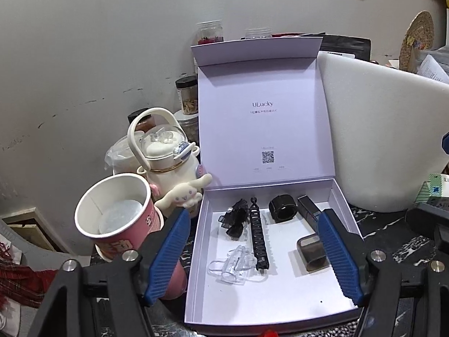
[request] Does nudging the box lid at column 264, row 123 on its left side, as the camera sees it, move it closer or farther, relative to the cream character kettle?
A) closer
B) farther
[reply] B
[request] To slide the cream character kettle horizontally in the image until it touches the box lid, which way does the cream character kettle move, right or left?
A) right
B) left
[reply] A
